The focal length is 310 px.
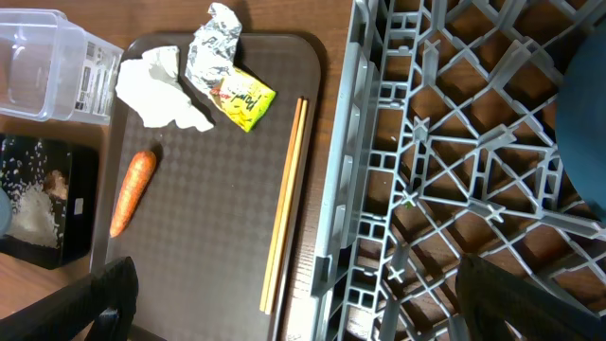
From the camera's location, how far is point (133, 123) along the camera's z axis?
0.430 metres

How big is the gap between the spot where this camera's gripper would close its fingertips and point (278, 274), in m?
0.258

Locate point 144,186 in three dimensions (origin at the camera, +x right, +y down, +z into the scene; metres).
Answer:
(-0.207, 0.023, 0.406)

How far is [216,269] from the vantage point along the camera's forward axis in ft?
1.218

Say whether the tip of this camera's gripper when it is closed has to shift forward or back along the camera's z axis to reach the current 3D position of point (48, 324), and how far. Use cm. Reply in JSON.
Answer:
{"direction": "back", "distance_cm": 3.5}

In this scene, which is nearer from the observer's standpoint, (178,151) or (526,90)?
(526,90)

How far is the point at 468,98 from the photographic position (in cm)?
27.9

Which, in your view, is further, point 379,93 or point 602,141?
point 379,93

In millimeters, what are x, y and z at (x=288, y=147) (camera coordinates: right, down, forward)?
(-13, -24, 342)

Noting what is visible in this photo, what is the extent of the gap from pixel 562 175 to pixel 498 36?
131 mm

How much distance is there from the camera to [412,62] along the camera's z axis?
286mm

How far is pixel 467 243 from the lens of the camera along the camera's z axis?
0.907ft

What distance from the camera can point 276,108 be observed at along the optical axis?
349 millimetres

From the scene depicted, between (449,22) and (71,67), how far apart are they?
1.405ft

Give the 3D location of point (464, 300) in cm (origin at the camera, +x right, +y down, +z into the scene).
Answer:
(4.8, 3.8, 8.8)

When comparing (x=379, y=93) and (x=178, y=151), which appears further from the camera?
(x=178, y=151)

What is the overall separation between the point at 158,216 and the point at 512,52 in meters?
0.411

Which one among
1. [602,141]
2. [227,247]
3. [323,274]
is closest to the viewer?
[602,141]

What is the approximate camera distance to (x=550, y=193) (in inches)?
9.65

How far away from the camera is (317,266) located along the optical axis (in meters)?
0.230

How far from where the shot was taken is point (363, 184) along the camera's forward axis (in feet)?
0.963

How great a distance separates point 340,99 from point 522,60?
0.395 ft

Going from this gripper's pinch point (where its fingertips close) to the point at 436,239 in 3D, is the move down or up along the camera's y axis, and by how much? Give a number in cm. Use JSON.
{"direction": "down", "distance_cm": 3.1}

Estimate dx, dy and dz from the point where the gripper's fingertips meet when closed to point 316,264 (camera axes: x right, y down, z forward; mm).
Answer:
(13, 37, 134)

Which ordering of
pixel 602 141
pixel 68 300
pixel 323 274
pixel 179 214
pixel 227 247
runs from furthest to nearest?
1. pixel 179 214
2. pixel 227 247
3. pixel 323 274
4. pixel 602 141
5. pixel 68 300

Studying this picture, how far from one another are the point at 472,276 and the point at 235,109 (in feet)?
1.054

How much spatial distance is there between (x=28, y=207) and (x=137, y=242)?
0.820 ft
